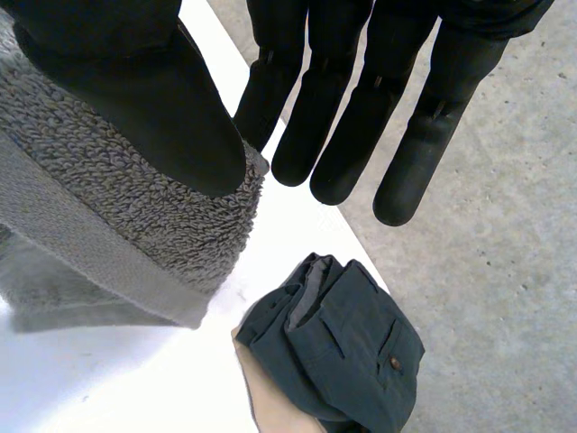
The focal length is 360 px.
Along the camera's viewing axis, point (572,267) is 24.2 inches out.
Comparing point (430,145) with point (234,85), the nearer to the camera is point (430,145).
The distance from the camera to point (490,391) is 29.8 inches.
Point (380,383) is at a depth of 14.8 inches.
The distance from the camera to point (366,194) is 29.6 inches.
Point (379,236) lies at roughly 30.2 inches from the camera.
